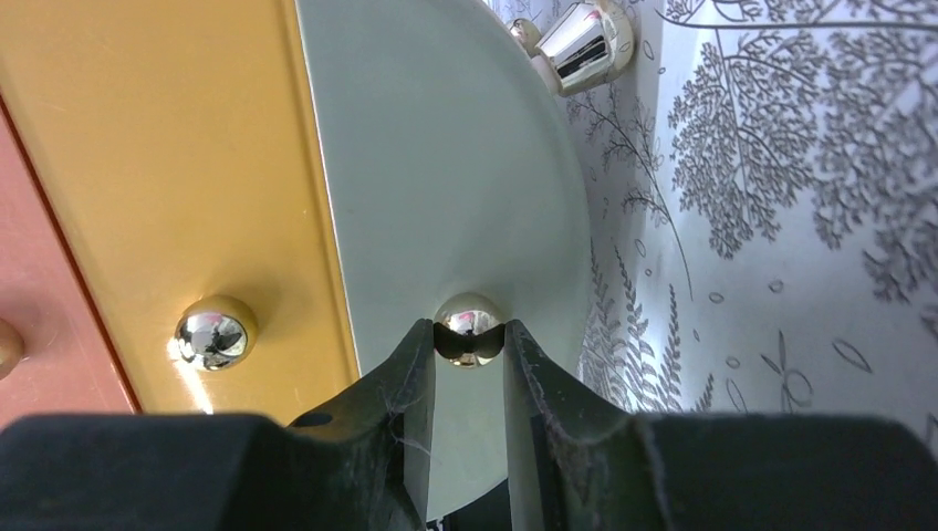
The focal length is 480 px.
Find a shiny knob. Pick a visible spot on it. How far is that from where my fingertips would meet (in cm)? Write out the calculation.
Where the fingertips would meet: pixel (470, 330), depth: about 14.9 cm
Shiny knob: pixel (216, 329), depth: about 14.2 cm
Ahead = object depth - fingertip depth = 14.2 - 14.9 = -0.7 cm
Right of the fingertips: about -7.6 cm
Down from the fingertips: about -0.1 cm
Total distance = sqrt(ahead^2 + right^2 + down^2) = sqrt((-0.7)^2 + (-7.6)^2 + (-0.1)^2) = 7.6 cm
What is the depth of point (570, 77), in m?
0.171
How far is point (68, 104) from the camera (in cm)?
12.2
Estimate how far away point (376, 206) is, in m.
0.139
